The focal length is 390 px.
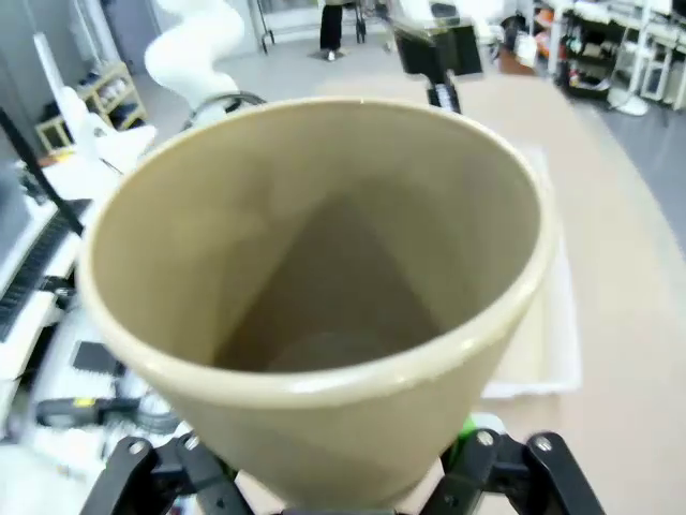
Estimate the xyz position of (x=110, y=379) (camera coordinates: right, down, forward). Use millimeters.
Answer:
(-418, 193, 590)

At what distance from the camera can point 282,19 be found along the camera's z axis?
136.05 inches

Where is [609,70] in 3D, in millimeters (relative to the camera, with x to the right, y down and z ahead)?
(1933, -1468, 2107)

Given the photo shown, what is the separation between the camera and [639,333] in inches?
15.18

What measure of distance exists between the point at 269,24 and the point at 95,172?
11.264 ft

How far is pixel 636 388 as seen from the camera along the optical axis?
34.7cm

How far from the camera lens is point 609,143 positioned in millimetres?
1983

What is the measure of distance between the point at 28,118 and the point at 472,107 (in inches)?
120.90

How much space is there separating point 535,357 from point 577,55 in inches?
105.07

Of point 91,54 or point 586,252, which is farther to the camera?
point 91,54

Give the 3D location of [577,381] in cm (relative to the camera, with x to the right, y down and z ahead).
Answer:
(25.5, 12.1, 36.4)

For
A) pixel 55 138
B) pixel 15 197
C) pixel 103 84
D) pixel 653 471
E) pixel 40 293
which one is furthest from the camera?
pixel 103 84

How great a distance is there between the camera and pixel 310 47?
3498 mm

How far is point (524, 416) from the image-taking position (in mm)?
360

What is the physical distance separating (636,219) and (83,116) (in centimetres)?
118.5

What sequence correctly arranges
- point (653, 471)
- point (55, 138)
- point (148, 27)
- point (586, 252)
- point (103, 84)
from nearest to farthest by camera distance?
point (653, 471)
point (586, 252)
point (55, 138)
point (103, 84)
point (148, 27)

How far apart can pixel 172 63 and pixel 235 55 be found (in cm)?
377.6

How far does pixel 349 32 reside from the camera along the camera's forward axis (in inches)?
139.08

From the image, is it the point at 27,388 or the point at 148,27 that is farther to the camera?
the point at 148,27

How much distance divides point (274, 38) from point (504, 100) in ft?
12.356

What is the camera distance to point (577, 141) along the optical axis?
0.629 meters

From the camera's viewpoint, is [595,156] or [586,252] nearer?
[586,252]

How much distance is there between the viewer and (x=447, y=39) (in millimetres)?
329
